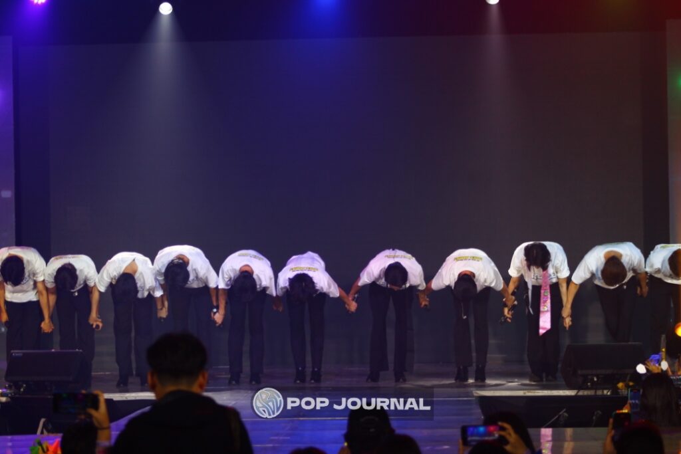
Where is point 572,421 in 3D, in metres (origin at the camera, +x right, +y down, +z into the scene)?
(1.52, 1.27, 12.03)

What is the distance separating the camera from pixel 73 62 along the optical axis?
19629mm

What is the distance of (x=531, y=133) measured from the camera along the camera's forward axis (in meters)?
19.5

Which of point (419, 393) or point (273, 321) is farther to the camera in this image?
point (273, 321)

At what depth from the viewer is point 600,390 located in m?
13.5

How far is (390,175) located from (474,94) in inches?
49.2

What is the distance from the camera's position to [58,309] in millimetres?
16769

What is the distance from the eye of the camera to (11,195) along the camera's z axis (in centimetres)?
1902

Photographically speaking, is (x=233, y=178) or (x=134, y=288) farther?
(x=233, y=178)

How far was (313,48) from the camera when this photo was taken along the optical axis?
19.7m

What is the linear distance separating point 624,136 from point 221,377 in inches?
197

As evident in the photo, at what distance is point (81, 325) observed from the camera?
55.4ft

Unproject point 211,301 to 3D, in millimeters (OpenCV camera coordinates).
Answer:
(-1308, 757, 18731)

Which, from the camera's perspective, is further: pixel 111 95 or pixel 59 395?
pixel 111 95

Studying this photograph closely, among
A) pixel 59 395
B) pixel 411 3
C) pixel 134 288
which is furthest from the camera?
pixel 411 3

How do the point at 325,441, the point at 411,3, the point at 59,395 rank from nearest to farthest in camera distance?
the point at 59,395 → the point at 325,441 → the point at 411,3

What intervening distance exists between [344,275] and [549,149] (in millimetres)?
2578

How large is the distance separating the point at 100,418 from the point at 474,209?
48.8ft

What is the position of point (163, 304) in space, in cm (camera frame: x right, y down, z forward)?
(-160, 70, 1666)

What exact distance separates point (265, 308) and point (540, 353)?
183 inches

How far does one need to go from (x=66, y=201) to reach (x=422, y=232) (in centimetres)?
382

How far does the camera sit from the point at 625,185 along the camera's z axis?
19.3 m

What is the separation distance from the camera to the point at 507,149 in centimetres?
1952
